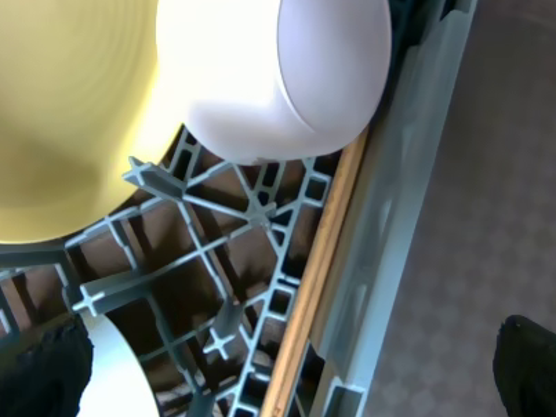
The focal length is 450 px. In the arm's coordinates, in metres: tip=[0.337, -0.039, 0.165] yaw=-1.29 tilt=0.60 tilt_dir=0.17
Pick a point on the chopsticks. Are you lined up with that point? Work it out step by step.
Chopsticks: pixel (319, 265)
Where the gripper would land if it went straight down: (264, 281)
Offset right in the image: about 0.029 m
Offset up in the image: about 0.010 m
Image right, in the arm's axes = (cos(yaw), sin(yaw)) = (cos(-1.29), sin(-1.29)) = (0.277, -0.961)
Image up, in the arm's axes = (-sin(yaw), cos(yaw)) = (0.961, 0.277)
Move = offset right * image right + offset up * image up = 0.029 * (0.277, -0.961) + 0.010 * (0.961, 0.277) = (0.018, -0.025) m
Target = tip + move = (0.337, -0.039) + (0.018, -0.025) = (0.355, -0.064) m
Distance to move = sqrt(0.018^2 + (-0.025)^2) = 0.031 m
Lined up (within 0.02 m)? 0.031 >= 0.02, so no
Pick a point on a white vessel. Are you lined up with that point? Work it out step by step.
White vessel: pixel (272, 44)
Where the gripper would land if it went straight down: (264, 281)
Offset right in the image: about -0.001 m
Offset up in the image: about 0.093 m
Image right, in the arm's axes = (cos(yaw), sin(yaw)) = (cos(-1.29), sin(-1.29)) = (0.277, -0.961)
Image up, in the arm's axes = (-sin(yaw), cos(yaw)) = (0.961, 0.277)
Move = offset right * image right + offset up * image up = -0.001 * (0.277, -0.961) + 0.093 * (0.961, 0.277) = (0.089, 0.027) m
Target = tip + move = (0.337, -0.039) + (0.089, 0.027) = (0.426, -0.012) m
Distance to move = sqrt(0.089^2 + 0.027^2) = 0.093 m
Lined up (within 0.02 m)? 0.093 >= 0.02, so no
